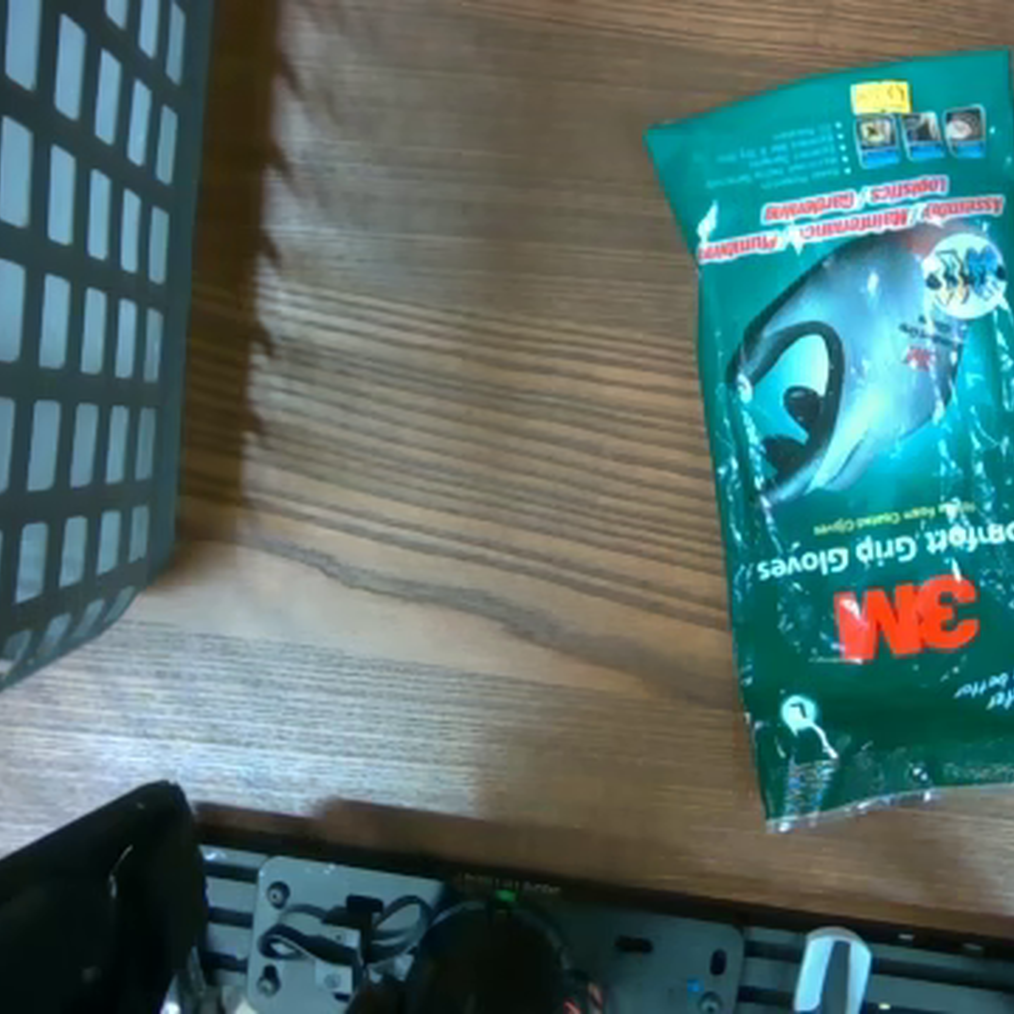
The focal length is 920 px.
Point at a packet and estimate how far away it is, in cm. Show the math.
Location: (840, 181)
Opposite edges: (825, 78), (929, 795)
Size in pixels = √((929 - 825)² + (795 - 78)²) = 725 px
Actual size ≈ 28.4 cm
Depth = focal length × actual size / size in pixels = 920 × 28.4 / 725 = 36.0 cm
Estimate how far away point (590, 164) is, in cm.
37.6
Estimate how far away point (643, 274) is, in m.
0.378
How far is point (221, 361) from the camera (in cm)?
38.2
